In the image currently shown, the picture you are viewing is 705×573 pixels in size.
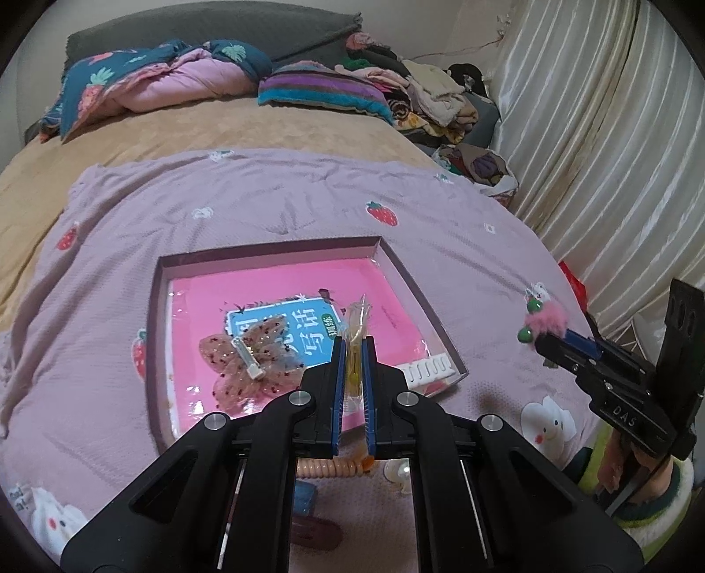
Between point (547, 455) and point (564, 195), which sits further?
point (564, 195)

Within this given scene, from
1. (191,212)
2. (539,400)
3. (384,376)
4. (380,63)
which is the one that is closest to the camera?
(384,376)

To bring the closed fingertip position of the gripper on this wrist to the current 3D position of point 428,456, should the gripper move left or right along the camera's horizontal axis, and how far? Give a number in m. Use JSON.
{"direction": "right", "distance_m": 0.019}

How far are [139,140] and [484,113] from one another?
199.3cm

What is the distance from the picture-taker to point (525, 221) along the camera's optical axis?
1.450 metres

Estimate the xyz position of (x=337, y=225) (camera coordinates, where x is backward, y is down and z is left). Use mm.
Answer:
(-428, -89, 24)

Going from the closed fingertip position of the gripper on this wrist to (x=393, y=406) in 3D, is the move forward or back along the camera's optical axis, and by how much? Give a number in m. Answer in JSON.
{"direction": "back", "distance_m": 0.056}

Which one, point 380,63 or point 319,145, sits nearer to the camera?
point 319,145

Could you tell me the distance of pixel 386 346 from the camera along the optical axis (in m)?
0.303

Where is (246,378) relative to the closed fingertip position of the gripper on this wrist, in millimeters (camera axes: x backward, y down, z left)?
(-81, 49, 92)

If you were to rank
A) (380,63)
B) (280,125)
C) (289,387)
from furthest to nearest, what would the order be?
(380,63)
(280,125)
(289,387)

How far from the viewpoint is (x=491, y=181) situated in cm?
141.6

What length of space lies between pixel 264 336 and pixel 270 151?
1.579 ft

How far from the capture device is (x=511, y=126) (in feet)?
4.696

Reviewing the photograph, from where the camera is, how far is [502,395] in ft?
0.948

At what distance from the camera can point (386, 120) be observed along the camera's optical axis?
3.640 ft

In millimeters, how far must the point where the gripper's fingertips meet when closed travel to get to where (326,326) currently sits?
172

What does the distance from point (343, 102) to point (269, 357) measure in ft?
3.645

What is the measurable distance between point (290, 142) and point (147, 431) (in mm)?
700

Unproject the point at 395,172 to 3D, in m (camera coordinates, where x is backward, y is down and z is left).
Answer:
(-0.647, -0.276, -0.109)

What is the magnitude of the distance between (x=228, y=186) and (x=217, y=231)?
0.413ft

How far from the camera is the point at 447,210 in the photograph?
573mm

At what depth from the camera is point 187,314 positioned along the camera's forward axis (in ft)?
0.859

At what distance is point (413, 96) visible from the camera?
1407 mm

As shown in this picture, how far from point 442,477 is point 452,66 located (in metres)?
2.399

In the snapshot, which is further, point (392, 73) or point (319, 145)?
point (392, 73)

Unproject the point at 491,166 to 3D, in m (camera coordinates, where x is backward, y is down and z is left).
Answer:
(-1.412, -0.705, -0.854)
